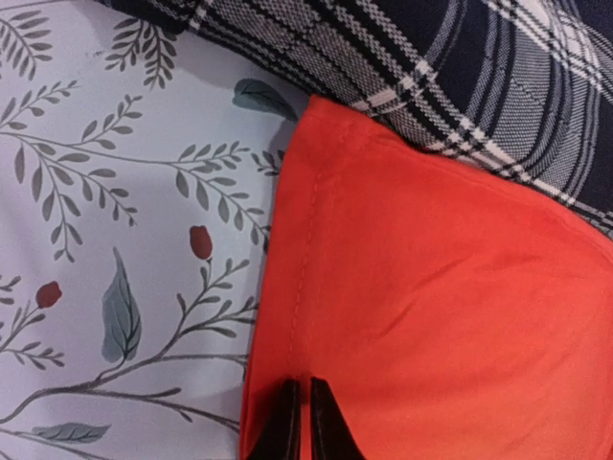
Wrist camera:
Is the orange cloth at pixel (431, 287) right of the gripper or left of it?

Pretty sure it's right.

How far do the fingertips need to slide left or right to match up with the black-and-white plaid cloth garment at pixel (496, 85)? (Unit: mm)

About 55 mm right, I think.

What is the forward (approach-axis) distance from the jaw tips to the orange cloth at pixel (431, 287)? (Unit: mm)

Approximately 22 mm.

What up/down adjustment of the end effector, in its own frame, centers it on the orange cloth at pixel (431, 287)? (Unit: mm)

Around 24 mm up, I think.

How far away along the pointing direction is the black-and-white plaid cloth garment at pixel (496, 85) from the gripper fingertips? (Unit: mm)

Close to 25 mm.

